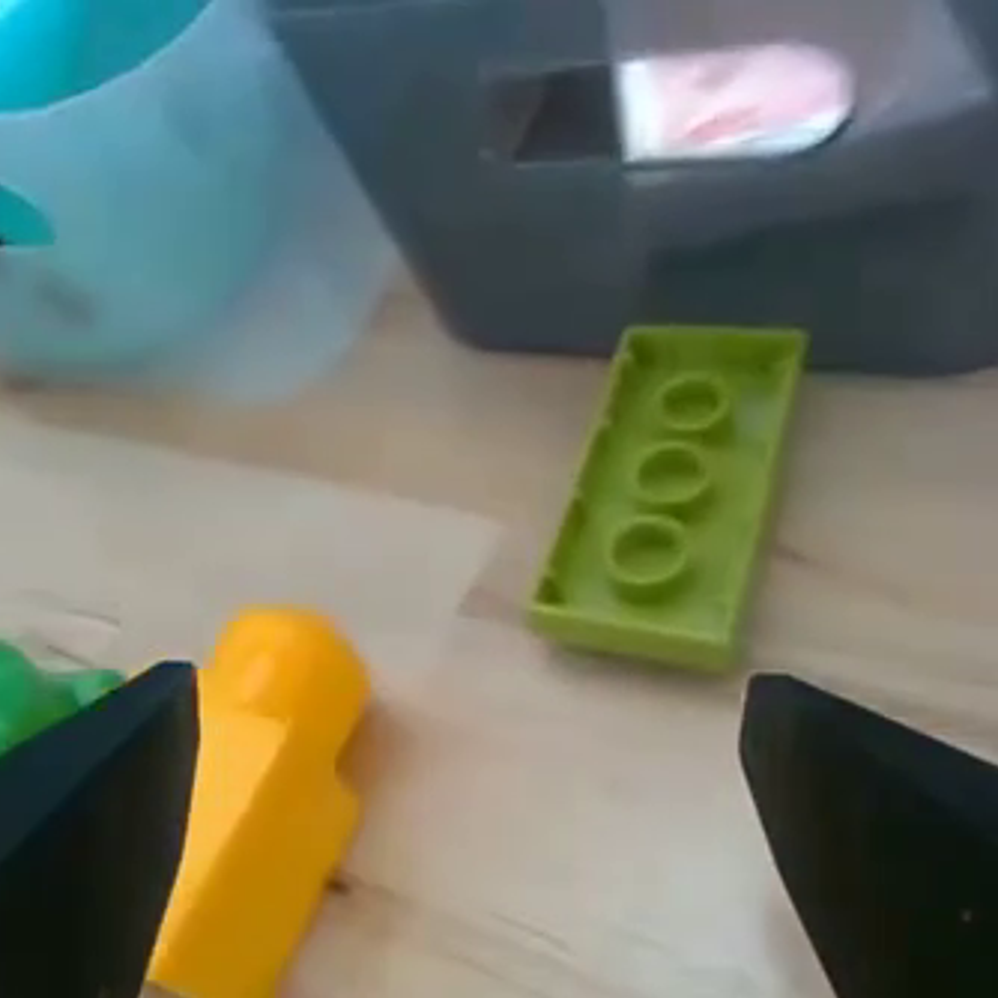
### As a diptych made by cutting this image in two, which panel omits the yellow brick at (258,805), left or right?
Right

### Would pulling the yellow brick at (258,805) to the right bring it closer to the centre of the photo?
Yes

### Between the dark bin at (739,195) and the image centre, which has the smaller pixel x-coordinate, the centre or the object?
The centre

